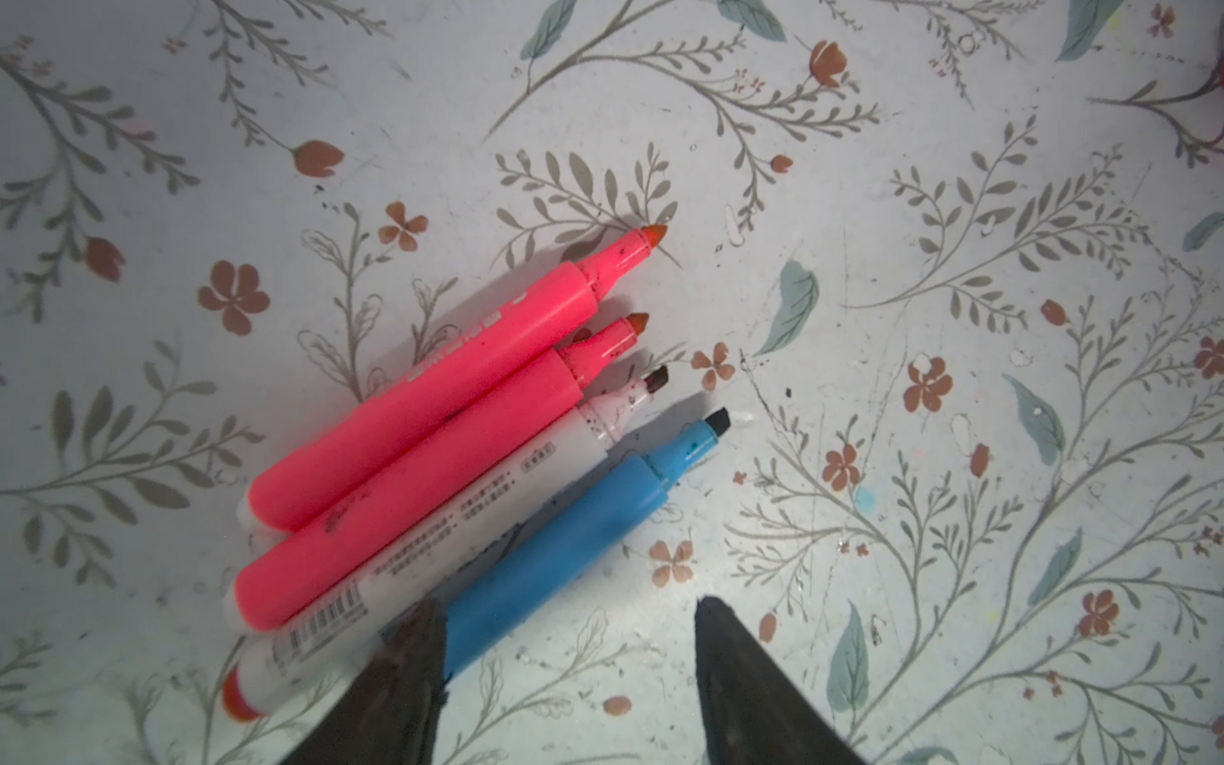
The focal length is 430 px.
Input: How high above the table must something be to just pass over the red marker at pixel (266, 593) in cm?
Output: 1.5 cm
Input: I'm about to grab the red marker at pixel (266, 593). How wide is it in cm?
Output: 1.5 cm
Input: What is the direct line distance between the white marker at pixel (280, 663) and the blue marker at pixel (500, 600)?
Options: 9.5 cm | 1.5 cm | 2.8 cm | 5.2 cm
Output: 5.2 cm
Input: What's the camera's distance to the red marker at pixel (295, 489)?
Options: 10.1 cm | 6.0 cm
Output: 10.1 cm
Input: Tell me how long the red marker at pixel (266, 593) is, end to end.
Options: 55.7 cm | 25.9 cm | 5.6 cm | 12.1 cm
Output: 12.1 cm
